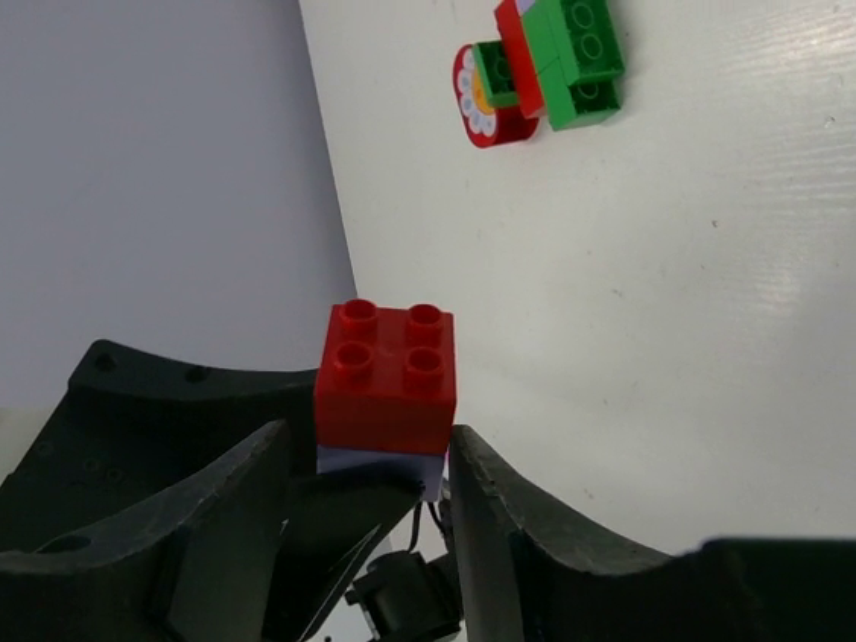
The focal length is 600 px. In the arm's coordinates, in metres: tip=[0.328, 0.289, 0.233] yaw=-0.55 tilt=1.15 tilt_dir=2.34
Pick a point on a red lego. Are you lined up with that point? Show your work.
Red lego: pixel (385, 396)
Spot straight below the gripper: (368, 436)
Error right in the image ~ 0.010 m
Error up in the image ~ 0.022 m
Image right, in the arm's axes = (cos(yaw), sin(yaw)) = (cos(-0.55), sin(-0.55)) = (0.853, -0.523)
Image up, in the arm's axes = (-sin(yaw), cos(yaw)) = (0.523, 0.853)
Move = error right * image right + error up * image up = 0.010 * (0.853, -0.523) + 0.022 * (0.523, 0.853) = (0.020, 0.014) m
New position = tip + move = (0.328, 0.289) + (0.020, 0.014) = (0.348, 0.303) m
Distance to move = sqrt(0.020**2 + 0.014**2) = 0.024 m
Lined up (within 0.02 m)? 0.024 >= 0.02, so no
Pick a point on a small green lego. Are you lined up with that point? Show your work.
Small green lego: pixel (490, 54)
Spot straight below the gripper: (368, 436)
Error right in the image ~ -0.213 m (measured parallel to the ground, though from here the point appears right of the landing spot)
Error up in the image ~ 0.043 m
Image right, in the arm's axes = (cos(yaw), sin(yaw)) = (cos(-0.55), sin(-0.55)) = (0.853, -0.523)
Image up, in the arm's axes = (-sin(yaw), cos(yaw)) = (0.523, 0.853)
Move = error right * image right + error up * image up = -0.213 * (0.853, -0.523) + 0.043 * (0.523, 0.853) = (-0.159, 0.148) m
New position = tip + move = (0.328, 0.289) + (-0.159, 0.148) = (0.169, 0.437) m
Distance to move = sqrt((-0.159)**2 + 0.148**2) = 0.217 m
Lined up (within 0.02 m)? 0.217 >= 0.02, so no
